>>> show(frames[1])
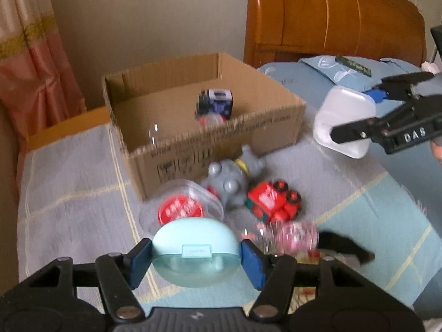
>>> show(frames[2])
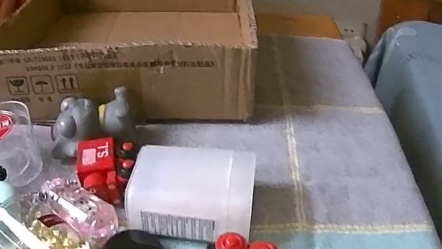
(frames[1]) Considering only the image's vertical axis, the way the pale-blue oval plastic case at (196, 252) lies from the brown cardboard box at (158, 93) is down.
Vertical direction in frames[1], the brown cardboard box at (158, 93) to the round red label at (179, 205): down.
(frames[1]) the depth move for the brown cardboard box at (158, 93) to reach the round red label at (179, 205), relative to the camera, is closer
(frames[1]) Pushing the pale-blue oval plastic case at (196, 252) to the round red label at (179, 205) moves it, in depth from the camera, farther
